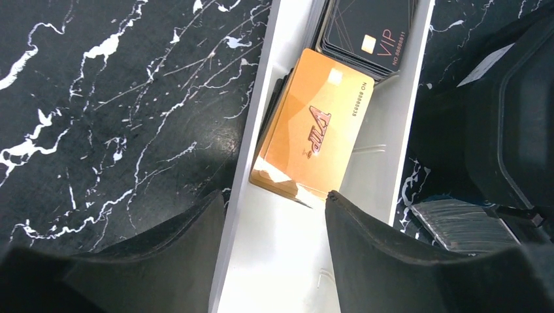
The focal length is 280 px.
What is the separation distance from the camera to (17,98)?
0.206 metres

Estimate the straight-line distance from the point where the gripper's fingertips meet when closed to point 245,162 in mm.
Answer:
27

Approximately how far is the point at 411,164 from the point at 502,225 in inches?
3.55

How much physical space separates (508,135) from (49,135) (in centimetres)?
30.5

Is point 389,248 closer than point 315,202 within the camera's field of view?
Yes

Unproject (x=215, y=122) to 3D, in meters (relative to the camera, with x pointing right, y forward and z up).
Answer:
(-0.051, 0.235, 0.031)

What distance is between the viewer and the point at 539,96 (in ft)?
0.482

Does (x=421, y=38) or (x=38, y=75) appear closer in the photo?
(x=421, y=38)

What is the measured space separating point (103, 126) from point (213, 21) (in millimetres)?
122

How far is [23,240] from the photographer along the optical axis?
8.10 inches

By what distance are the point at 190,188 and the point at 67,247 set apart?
99mm

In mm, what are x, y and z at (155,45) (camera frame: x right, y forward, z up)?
(-98, 225, 91)

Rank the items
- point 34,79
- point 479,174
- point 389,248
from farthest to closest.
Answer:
1. point 34,79
2. point 479,174
3. point 389,248

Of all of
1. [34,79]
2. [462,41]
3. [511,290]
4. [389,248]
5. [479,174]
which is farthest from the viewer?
[462,41]

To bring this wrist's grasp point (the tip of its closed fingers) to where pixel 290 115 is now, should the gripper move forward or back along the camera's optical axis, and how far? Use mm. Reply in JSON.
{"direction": "forward", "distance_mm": 29}

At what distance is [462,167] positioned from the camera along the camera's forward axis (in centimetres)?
21.0

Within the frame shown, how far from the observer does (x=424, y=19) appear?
18.4 cm

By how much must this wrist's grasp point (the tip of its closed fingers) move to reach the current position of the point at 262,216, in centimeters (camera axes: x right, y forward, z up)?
(-0.5, 9.1, -3.1)

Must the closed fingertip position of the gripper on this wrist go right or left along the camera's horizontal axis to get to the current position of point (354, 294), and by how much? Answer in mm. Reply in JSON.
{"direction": "right", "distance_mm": 33}

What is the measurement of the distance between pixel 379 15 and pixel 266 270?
0.700 ft

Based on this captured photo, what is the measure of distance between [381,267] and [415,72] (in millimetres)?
154

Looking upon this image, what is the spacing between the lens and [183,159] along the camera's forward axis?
22.9 centimetres

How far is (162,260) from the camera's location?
6.9 centimetres

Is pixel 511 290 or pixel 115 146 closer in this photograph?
pixel 511 290

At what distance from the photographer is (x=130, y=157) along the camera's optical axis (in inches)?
8.71

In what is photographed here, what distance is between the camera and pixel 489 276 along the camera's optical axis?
0.038 m

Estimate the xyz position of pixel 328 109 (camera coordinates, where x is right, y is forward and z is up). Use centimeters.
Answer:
(3.3, 18.4, 3.3)
